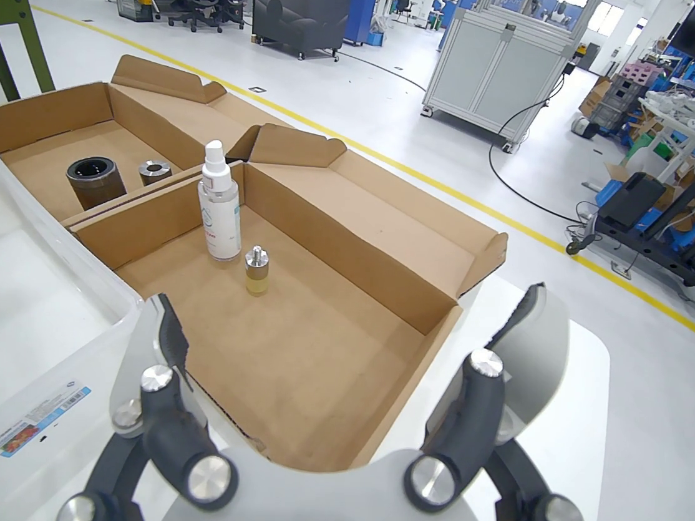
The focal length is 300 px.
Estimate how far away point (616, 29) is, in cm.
416.8
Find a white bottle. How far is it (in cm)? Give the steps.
Location: (218, 194)
Edge pixels: (200, 202), (238, 198)
Span in pixels = √((238 - 200)² + (202 - 198)²) = 38 px
Actual span ≈ 3.8 cm
Depth = focal length × actual span / span in pixels = 300 × 3.8 / 38 = 30.0 cm
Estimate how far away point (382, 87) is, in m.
3.083
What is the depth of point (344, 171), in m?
0.556
